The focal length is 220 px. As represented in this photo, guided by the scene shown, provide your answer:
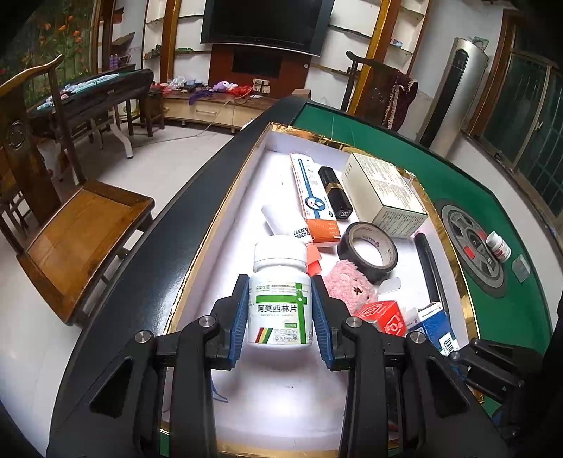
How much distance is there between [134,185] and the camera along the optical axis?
1.199 m

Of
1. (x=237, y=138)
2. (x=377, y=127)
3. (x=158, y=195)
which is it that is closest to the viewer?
(x=237, y=138)

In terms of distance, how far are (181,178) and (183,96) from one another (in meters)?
1.048

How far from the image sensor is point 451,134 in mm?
1335

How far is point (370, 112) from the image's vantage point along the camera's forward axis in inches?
38.30

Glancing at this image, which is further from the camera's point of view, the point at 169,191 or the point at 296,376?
the point at 169,191

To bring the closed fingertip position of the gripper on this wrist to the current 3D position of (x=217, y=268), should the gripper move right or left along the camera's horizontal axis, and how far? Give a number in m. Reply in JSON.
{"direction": "left", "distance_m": 0.044}

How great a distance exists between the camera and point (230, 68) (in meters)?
1.727

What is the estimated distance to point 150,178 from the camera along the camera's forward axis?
1272 mm

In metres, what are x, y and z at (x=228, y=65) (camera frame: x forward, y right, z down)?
(1.704, -0.525, -1.686)

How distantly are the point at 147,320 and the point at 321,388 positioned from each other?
0.120 metres

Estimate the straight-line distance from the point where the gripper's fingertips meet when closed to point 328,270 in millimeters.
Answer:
56

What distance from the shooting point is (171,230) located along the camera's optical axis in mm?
171

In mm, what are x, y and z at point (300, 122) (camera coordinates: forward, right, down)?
(409, 43, -223)

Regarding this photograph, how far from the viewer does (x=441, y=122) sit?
4.244 feet

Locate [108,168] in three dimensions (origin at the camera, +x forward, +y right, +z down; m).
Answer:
(1.265, -1.343, -0.491)

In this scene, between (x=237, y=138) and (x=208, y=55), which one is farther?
(x=208, y=55)

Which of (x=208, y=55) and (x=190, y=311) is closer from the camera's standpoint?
(x=190, y=311)

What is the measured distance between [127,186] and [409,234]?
154.5cm

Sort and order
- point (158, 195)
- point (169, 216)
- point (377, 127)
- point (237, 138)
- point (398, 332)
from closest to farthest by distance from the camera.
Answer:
point (398, 332), point (169, 216), point (237, 138), point (377, 127), point (158, 195)

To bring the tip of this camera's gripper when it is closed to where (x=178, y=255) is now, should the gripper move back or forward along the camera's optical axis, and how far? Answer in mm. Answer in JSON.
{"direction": "forward", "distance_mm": 26}

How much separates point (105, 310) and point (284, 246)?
13.6 cm

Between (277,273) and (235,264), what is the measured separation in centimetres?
6.6

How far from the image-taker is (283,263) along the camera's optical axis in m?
0.101

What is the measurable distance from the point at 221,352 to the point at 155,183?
4.834 ft

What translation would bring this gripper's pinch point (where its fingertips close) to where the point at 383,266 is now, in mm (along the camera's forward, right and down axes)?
(33, 86, -5)

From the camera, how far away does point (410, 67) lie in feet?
4.058
